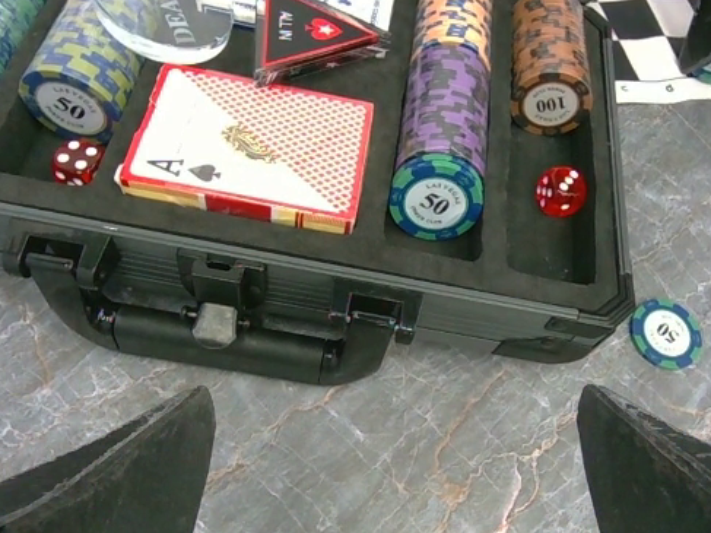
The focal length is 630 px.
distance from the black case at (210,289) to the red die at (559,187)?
16.3 centimeters

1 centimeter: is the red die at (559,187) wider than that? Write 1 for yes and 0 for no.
1

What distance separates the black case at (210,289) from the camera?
24.1 centimeters

